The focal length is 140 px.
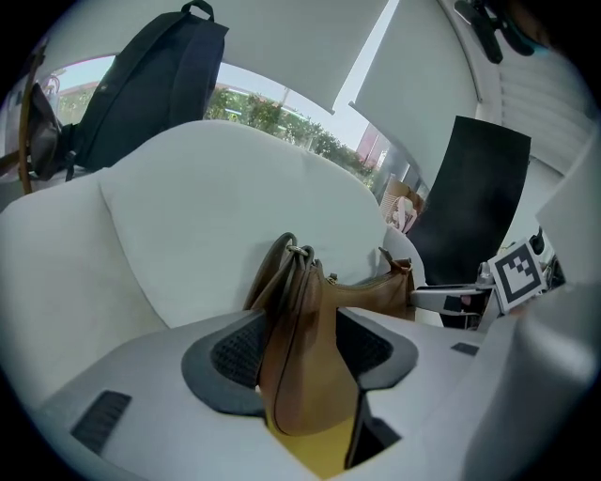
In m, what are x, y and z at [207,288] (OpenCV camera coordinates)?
(-0.080, 0.043, 0.103)

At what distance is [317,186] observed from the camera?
198 mm

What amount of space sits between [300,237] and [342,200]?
0.349ft

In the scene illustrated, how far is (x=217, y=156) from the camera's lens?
0.388ft

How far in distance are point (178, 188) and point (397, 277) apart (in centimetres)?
29.2

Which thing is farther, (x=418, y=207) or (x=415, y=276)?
(x=418, y=207)

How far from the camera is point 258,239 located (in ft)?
0.452

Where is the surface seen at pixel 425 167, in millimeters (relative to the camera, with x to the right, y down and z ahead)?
(877, -501, 738)

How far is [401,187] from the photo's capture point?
0.626 meters

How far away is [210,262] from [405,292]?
26.1 cm

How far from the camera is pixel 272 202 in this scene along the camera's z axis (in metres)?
0.152

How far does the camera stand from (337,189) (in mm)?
220

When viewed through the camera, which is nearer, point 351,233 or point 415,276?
point 351,233

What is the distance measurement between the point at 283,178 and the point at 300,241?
3.20 inches

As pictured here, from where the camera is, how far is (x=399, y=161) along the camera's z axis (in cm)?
68.8

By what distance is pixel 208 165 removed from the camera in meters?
0.112

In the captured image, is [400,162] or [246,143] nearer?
[246,143]
